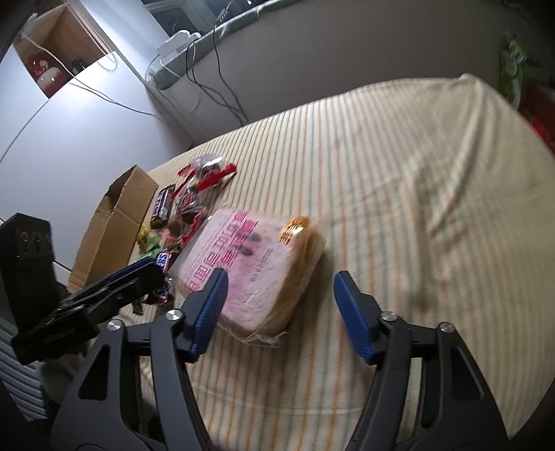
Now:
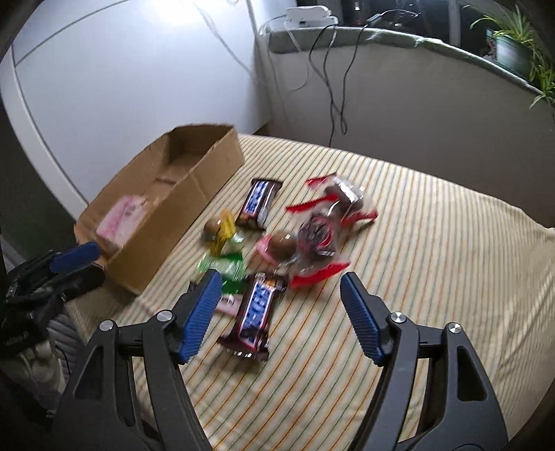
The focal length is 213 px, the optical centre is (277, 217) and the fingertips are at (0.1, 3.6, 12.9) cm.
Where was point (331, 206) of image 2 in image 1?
[191, 180]
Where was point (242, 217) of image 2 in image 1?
[152, 220]
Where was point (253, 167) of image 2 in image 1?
[163, 184]
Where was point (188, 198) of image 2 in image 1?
[122, 227]
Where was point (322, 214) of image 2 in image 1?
[186, 188]
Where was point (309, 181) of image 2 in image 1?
[179, 172]
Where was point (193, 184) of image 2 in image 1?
[122, 216]
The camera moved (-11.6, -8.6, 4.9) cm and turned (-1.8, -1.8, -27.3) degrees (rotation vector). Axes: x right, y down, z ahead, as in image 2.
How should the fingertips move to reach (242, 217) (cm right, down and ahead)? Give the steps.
In image 1: (152, 220)
Lens distortion: too large to triangulate
Estimated depth ≈ 22.6 cm
Right of the camera = (x - centre x) × depth / focal length = (242 - 277) × 22.6 / 213 = -3.7 cm
Down from the camera = (y - centre y) × depth / focal length = (217 - 217) × 22.6 / 213 = 0.0 cm
Offset = (right, down, depth) - fingertips = (-3.7, 0.0, 22.6) - (0.1, 3.6, 12.9) = (-3.8, -3.6, 9.7) cm
Would the fingertips close on that exact spot? no
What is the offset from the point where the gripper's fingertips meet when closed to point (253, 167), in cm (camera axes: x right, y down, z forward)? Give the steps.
In image 1: (163, 184)
Lens distortion: too large to triangulate
Estimated depth ≈ 31.7 cm
Right of the camera ≈ -3.7 cm
Down from the camera ≈ -7.7 cm
Offset = (right, down, depth) - fingertips = (-3.7, -7.7, 31.7) - (0.1, 3.6, 12.9) = (-3.8, -11.3, 18.8) cm
Would the fingertips close on that exact spot? no
